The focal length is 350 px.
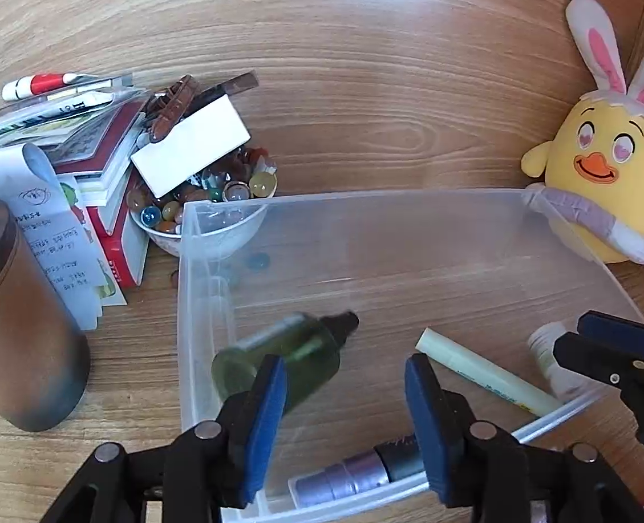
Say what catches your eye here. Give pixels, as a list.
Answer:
- clear box [347, 198]

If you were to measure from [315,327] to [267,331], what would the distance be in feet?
0.080

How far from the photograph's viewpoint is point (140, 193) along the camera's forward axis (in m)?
0.213

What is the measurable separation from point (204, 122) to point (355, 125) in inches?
5.67

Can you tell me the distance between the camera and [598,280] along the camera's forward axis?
185mm

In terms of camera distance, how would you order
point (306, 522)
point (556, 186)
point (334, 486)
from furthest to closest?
1. point (556, 186)
2. point (334, 486)
3. point (306, 522)

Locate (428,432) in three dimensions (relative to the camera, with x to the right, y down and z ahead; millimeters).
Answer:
(26, 43, 78)

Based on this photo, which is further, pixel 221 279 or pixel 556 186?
pixel 556 186

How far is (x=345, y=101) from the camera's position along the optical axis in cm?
27.3

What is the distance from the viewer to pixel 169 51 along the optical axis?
0.209m

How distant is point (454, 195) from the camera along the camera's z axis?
22.0cm

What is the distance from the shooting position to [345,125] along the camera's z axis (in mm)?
288

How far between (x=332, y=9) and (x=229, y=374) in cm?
25.3

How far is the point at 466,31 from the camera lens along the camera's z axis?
239mm

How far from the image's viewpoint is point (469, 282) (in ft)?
0.863

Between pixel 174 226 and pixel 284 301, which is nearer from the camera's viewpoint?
pixel 174 226

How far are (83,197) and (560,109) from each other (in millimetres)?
449

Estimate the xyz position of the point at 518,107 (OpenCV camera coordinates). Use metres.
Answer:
(0.202, -0.165, 0.301)
